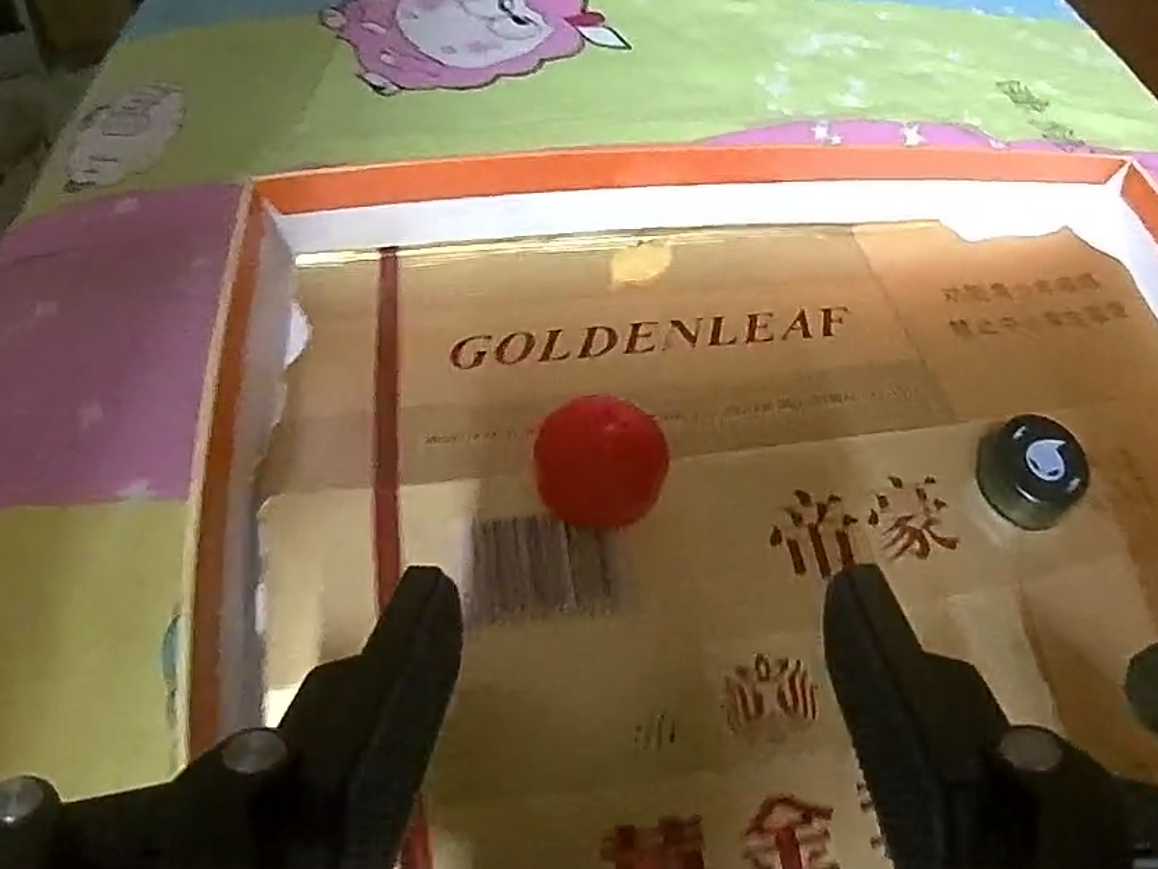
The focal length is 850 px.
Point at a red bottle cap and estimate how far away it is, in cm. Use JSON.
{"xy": [600, 460], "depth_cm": 18.6}
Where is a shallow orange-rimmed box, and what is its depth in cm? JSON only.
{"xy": [660, 189], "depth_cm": 25.1}
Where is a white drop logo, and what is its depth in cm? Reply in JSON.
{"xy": [1043, 464], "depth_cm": 20.2}
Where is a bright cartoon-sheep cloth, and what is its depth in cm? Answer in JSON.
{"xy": [521, 34], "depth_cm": 34.4}
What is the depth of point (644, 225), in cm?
25.8
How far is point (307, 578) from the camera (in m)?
0.174
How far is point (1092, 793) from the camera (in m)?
0.067
